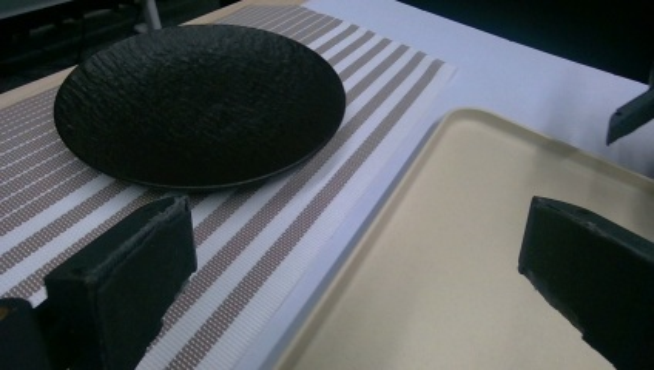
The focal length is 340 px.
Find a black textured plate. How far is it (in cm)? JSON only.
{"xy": [202, 105], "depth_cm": 26.6}
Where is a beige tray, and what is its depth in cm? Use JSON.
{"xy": [429, 304], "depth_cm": 18.6}
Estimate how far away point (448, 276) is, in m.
0.198
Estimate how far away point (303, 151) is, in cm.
22.6
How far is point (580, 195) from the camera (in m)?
0.258
